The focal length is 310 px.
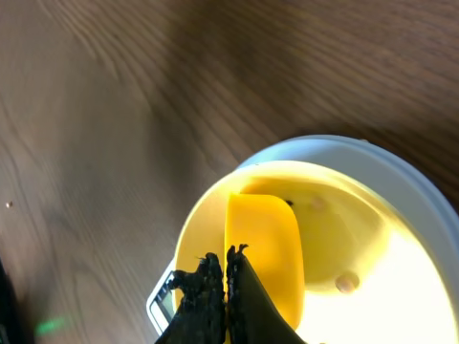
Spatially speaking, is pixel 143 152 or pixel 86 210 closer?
pixel 143 152

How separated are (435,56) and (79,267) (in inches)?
15.36

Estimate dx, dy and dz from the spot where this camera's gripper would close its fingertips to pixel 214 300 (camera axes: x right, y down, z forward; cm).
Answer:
(0.2, -0.5, -2.4)

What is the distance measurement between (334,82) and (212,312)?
7.15 inches

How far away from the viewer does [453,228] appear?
0.472ft

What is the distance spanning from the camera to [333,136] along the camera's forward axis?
7.44 inches

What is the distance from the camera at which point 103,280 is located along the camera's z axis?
331 millimetres

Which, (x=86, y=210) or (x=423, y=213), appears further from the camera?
(x=86, y=210)

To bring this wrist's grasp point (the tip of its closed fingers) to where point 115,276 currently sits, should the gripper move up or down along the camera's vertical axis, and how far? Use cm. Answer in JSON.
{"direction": "down", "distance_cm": 7.6}

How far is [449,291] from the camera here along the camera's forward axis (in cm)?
12.8

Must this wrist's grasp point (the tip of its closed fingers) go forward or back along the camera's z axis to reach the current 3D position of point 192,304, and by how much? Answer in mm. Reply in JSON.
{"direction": "back", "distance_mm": 26}

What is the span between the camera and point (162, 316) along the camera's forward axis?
10.05 inches

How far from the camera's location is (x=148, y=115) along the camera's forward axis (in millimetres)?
308

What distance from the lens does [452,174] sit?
167 millimetres

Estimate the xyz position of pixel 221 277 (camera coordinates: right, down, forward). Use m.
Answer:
(-0.002, 0.029, 0.085)

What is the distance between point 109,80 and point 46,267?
10.47 inches

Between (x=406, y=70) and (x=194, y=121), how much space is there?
161mm

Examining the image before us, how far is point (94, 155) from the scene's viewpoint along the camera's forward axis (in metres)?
0.360

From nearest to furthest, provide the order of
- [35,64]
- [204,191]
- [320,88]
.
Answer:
[320,88], [204,191], [35,64]

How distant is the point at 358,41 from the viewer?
7.85 inches

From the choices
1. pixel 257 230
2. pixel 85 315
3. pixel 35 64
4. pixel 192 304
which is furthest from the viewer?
pixel 35 64

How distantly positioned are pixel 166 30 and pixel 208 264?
0.903ft

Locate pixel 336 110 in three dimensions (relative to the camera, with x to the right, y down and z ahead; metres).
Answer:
(0.069, -0.040, 0.204)

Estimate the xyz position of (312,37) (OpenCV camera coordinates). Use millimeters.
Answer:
(57, -93, 217)

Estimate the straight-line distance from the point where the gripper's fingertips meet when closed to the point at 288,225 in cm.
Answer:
4.6

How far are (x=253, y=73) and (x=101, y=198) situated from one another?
22.1cm
